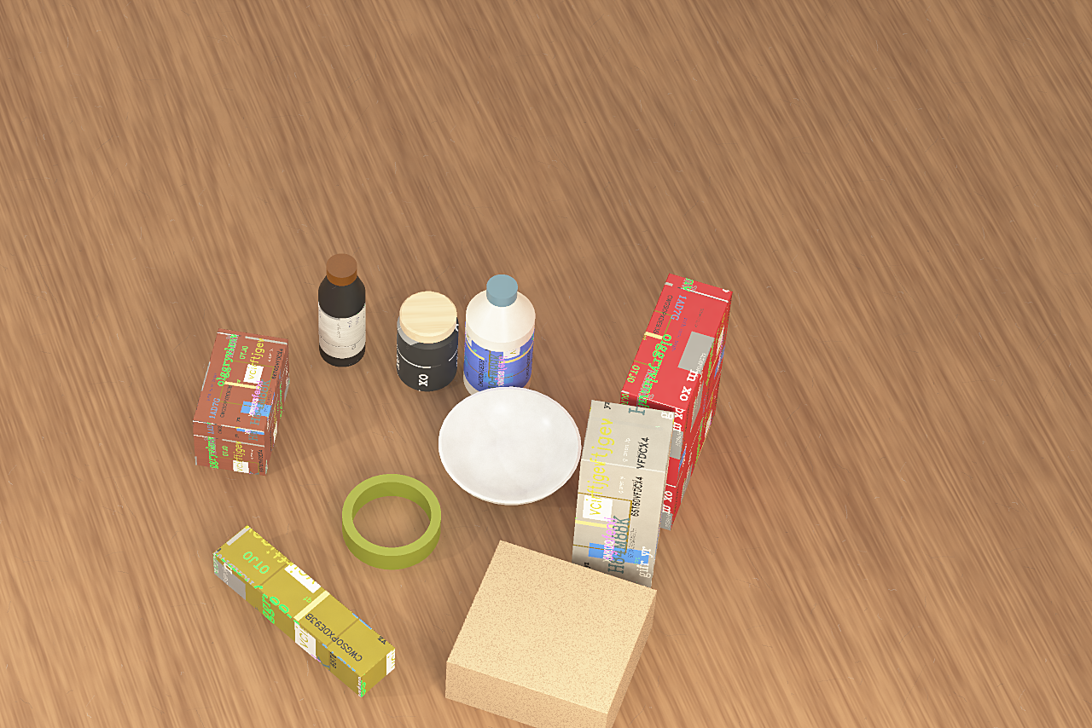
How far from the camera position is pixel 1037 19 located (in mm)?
3704

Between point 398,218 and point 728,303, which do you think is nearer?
point 728,303

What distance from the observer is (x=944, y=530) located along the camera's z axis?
3296 mm

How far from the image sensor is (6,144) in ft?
11.59

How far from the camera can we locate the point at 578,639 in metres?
3.12

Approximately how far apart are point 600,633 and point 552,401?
291 mm

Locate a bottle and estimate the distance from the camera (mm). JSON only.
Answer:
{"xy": [341, 313], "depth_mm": 3310}

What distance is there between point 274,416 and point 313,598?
0.695ft

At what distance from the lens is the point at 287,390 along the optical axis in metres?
3.35

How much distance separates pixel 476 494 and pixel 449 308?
0.624 ft

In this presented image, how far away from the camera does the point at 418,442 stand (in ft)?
10.93

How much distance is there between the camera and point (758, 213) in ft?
11.56

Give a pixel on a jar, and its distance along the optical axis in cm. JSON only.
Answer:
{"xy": [427, 341], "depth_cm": 329.8}

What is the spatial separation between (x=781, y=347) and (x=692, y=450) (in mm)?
210

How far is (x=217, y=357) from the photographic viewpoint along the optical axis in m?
3.29

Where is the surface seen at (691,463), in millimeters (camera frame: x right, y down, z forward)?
(141, 96, 3288)

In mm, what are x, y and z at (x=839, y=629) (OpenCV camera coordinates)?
(278, 252, 3222)

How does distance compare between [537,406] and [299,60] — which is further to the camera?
[299,60]
